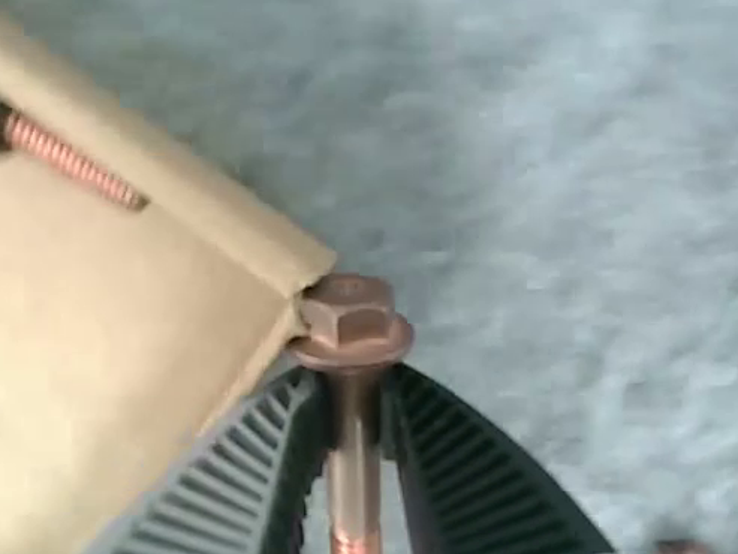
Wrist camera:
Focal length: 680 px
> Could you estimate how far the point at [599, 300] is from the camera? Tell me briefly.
5.7 inches from the camera.
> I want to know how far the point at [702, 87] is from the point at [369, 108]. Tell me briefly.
About 2.7 inches apart.
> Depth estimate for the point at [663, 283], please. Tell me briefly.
Roughly 5.6 inches.
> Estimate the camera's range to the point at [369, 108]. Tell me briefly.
Approximately 5.8 inches.
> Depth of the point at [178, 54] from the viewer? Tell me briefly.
Approximately 5.8 inches.
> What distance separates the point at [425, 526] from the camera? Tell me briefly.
Around 3.5 inches.
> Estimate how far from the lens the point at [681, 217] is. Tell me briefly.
5.5 inches.
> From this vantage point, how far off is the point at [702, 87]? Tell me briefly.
5.4 inches from the camera.
